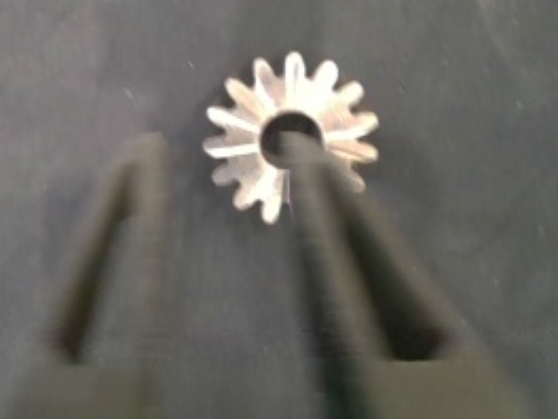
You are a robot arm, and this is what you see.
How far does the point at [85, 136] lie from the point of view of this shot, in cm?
Somewhere near 19.1 cm.
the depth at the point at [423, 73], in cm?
Around 19.1 cm.
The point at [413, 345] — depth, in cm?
It's roughly 8.8 cm from the lens.
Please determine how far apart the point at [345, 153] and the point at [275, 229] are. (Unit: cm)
Estimated: 3.0 cm.
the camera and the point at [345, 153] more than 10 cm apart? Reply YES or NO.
YES
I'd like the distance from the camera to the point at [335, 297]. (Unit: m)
Around 0.091 m.
